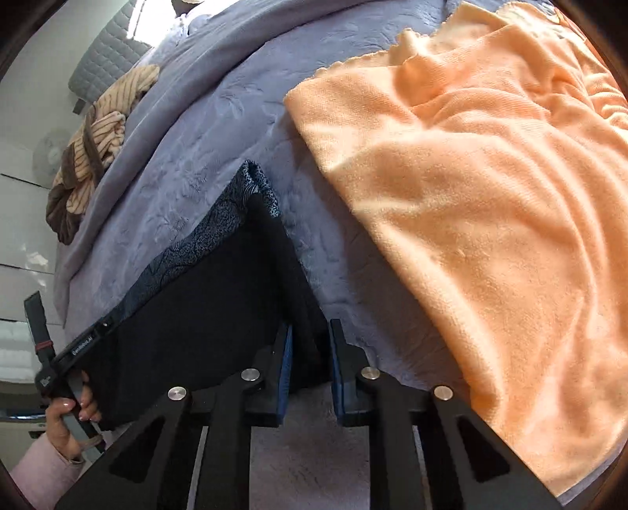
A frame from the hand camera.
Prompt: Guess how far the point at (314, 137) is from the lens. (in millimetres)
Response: Roughly 131 millimetres

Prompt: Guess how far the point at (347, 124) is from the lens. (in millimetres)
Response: Roughly 127 millimetres

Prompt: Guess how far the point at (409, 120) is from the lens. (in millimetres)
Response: Roughly 114 millimetres

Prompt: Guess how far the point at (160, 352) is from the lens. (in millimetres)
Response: Roughly 190 millimetres

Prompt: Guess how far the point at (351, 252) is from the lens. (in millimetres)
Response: Roughly 126 millimetres

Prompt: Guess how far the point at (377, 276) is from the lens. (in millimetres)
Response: Roughly 118 millimetres

